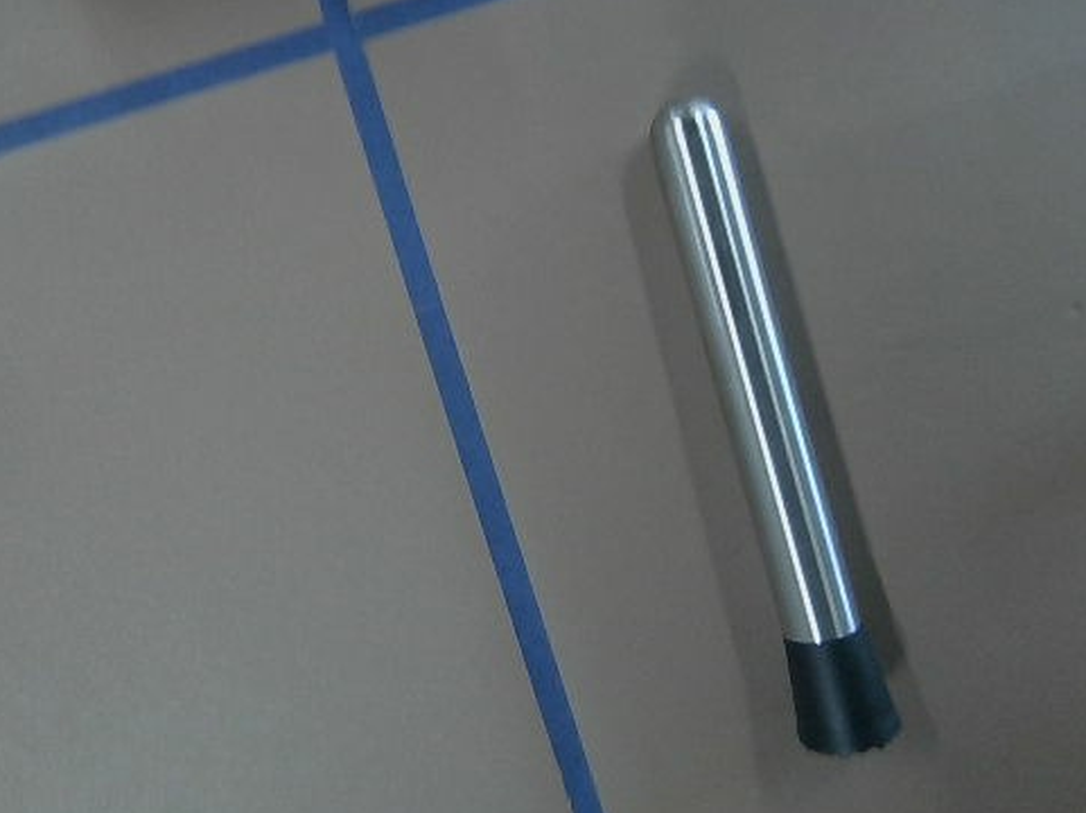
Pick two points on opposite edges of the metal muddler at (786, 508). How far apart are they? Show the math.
Actual span ~ 21.8 cm
Edge pixels: (670, 104), (856, 751)
Span in the image = sqrt((856 - 670)**2 + (751 - 104)**2) = 673 px
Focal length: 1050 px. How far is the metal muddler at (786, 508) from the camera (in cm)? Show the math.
Depth = focal length * actual span / span in the image = 1050 * 21.8 / 673 = 34.0 cm
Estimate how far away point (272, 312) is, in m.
0.357
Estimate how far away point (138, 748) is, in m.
0.352
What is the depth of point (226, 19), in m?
0.360
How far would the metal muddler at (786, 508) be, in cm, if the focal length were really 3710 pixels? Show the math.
Depth = focal length * actual span / span in the image = 3710 * 21.8 / 673 = 120.2 cm
